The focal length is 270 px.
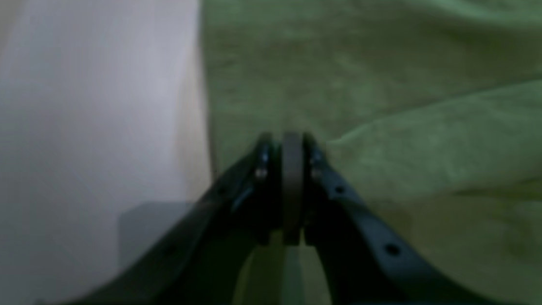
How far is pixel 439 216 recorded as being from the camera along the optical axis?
0.128 m

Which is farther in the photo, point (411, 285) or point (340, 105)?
point (340, 105)

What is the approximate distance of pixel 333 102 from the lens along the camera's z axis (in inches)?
5.13

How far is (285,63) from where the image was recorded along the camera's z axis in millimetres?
130

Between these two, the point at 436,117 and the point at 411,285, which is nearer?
the point at 411,285

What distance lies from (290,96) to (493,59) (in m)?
0.104

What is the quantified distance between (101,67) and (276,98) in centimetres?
8.7

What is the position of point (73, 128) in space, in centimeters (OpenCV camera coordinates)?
(-9.6, -1.2, 13.5)

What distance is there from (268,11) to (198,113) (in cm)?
5.8

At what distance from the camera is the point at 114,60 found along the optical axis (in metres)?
0.133

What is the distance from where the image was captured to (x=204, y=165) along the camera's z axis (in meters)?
0.128

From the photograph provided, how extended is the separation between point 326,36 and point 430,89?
59mm

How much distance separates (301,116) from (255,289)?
0.085 m

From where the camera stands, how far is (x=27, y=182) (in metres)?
0.136

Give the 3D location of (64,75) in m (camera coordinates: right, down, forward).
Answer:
(-0.101, -0.038, 0.135)

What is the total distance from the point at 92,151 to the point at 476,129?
0.189 meters

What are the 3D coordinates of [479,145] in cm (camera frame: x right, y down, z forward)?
(10.2, -0.3, 12.4)

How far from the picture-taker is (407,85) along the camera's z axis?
0.132 metres

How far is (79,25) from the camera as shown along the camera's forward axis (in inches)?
5.32

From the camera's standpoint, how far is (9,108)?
13.8cm

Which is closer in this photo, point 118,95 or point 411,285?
point 411,285
